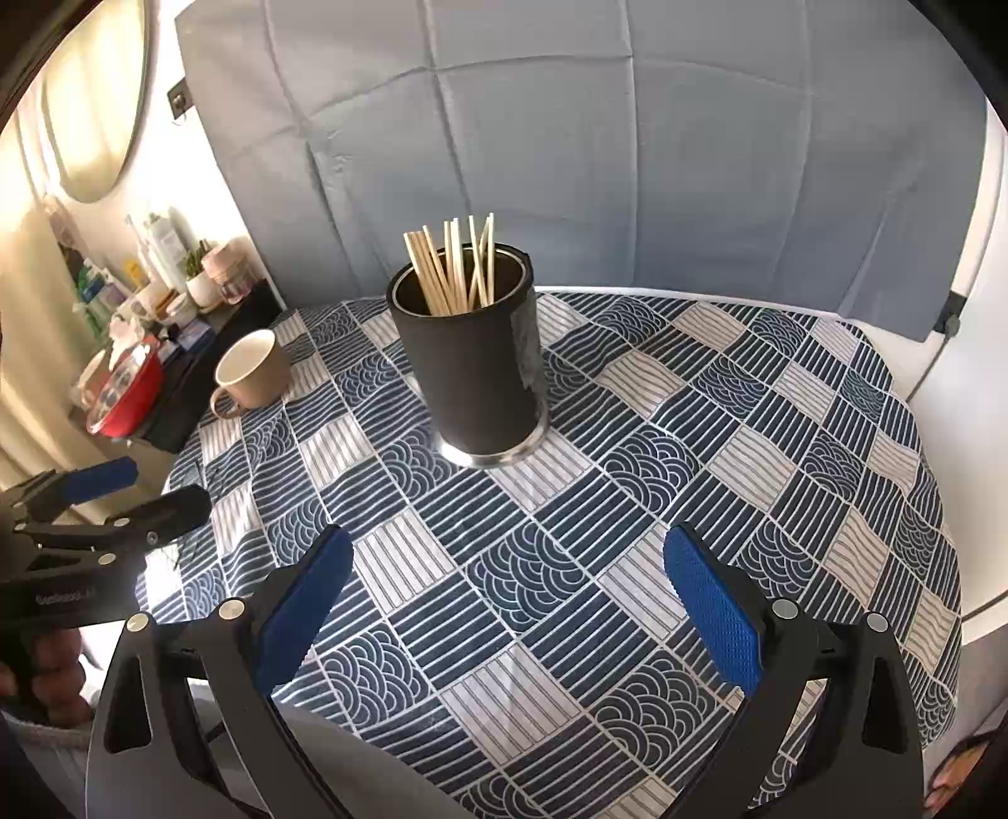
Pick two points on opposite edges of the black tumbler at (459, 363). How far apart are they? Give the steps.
Actual size ≈ 9.4 cm
Edge pixels: (415, 374), (539, 345)
Apparent size = √((539 - 415)² + (374 - 345)²) = 127 px
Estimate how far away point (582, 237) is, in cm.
42.8
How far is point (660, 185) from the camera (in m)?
0.350
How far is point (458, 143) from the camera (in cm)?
35.2
